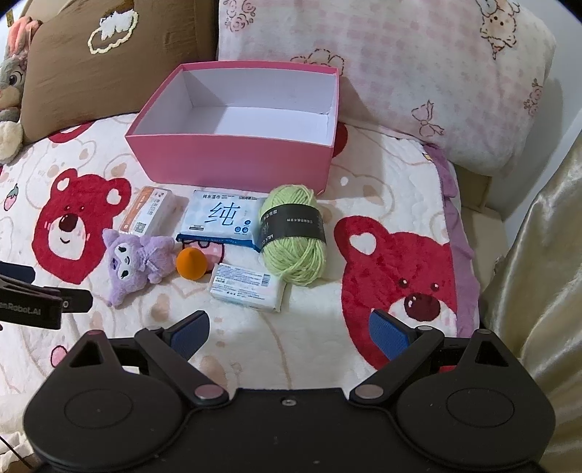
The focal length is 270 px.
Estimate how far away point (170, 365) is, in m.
0.065
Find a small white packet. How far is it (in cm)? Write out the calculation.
Location: (247, 287)
Edges: (210, 278), (283, 295)
Span in the image = √((283 − 210)² + (295 − 278)²) = 75 px
Real span ≈ 8.7 cm
Depth = focal length × real span ÷ span in the image = 270 × 8.7 ÷ 75 = 31.3 cm
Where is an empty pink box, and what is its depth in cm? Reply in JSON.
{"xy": [233, 160], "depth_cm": 33.1}
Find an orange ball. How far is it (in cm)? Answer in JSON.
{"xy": [191, 264], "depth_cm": 31.1}
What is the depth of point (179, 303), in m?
0.318
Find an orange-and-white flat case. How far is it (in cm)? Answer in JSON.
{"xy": [147, 211], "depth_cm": 35.0}
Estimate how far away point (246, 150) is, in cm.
31.0
